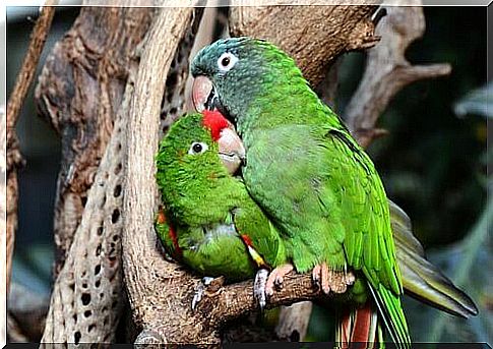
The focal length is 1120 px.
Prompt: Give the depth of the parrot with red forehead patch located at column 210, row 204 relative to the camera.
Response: Approximately 95.9 centimetres.

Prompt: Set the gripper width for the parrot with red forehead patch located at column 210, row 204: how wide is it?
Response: Approximately 8.3 centimetres.

